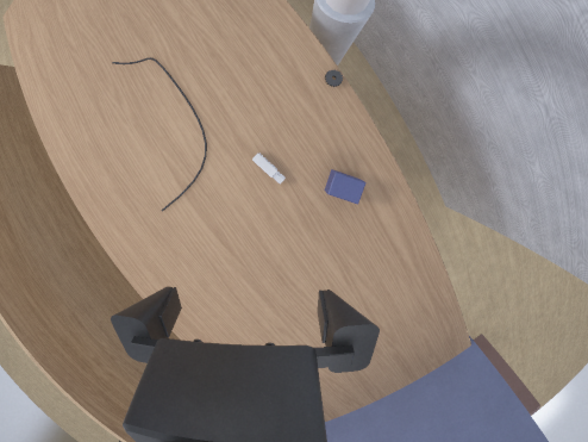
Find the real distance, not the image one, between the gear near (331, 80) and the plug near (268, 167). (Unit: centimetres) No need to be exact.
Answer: Around 15 cm.
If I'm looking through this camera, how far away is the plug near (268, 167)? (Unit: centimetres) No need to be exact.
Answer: Its depth is about 37 cm.
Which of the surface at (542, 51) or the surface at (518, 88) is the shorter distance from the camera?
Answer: The surface at (542, 51).
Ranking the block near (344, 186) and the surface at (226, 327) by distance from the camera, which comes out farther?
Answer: The surface at (226, 327) is more distant.
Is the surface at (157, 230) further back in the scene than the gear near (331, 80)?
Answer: Yes.
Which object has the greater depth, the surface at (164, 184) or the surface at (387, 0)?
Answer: the surface at (387, 0)
